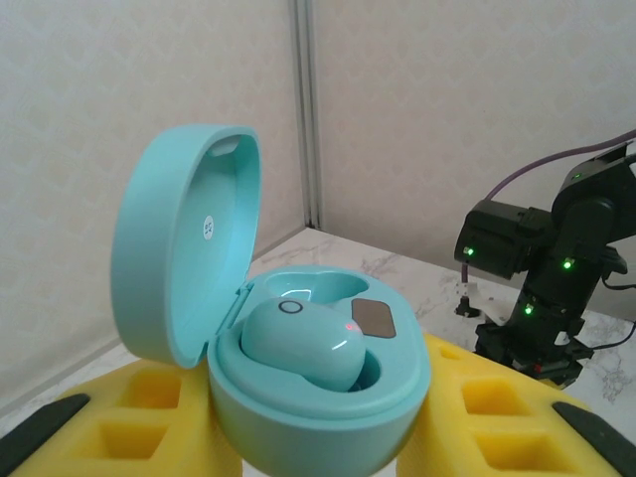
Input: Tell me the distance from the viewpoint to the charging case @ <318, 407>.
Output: 5 cm.
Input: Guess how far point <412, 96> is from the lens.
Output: 72 cm.
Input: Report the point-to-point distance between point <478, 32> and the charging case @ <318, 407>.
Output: 71 cm.
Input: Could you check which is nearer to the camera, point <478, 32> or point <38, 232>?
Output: Point <38, 232>.
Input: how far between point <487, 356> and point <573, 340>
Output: 9 cm.
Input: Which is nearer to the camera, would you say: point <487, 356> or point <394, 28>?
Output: Point <487, 356>.
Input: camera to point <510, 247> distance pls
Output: 37 cm.
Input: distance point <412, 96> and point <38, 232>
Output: 63 cm.
